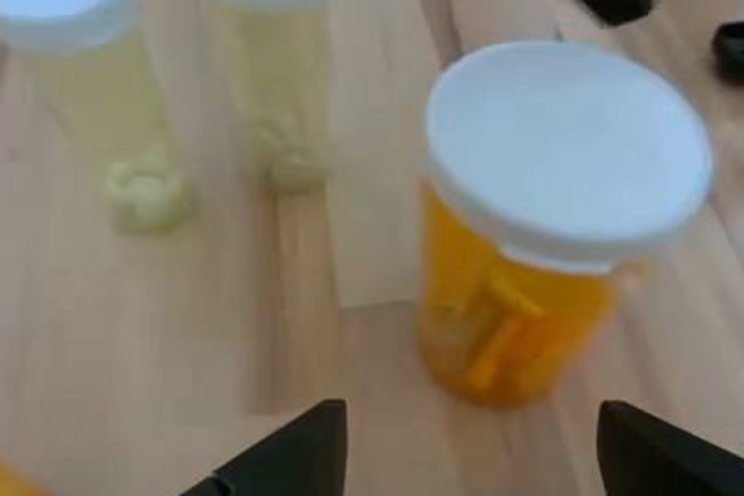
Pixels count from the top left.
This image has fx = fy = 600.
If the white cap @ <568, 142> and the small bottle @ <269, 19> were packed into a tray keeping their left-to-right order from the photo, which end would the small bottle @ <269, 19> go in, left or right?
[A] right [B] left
B

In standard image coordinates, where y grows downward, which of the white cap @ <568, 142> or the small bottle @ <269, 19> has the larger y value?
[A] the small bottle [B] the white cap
B

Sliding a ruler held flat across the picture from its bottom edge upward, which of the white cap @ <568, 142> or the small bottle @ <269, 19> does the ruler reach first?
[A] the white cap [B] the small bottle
A

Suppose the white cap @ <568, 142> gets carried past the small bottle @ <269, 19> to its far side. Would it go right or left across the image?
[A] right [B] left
B

